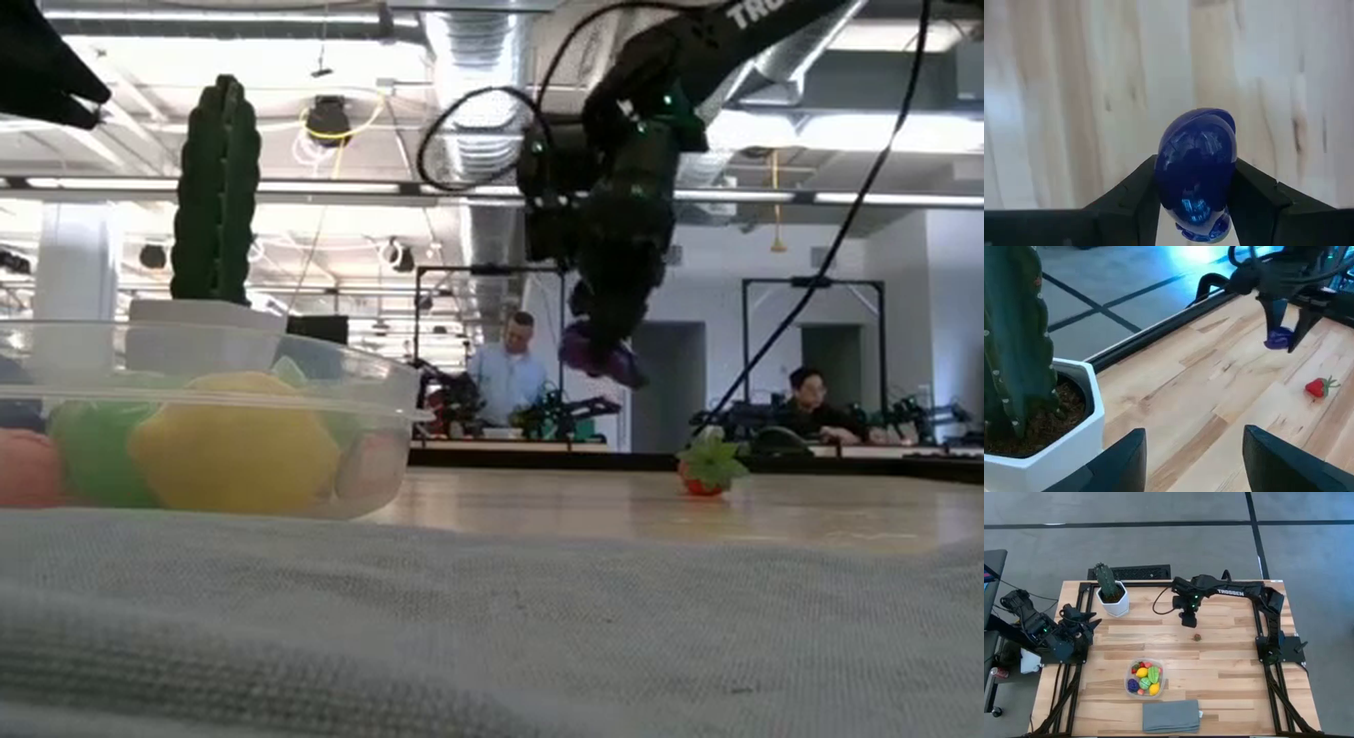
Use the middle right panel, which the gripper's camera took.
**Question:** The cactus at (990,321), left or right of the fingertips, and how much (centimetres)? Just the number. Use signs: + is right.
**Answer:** -11.5

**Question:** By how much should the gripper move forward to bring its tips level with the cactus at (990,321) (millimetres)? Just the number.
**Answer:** 81

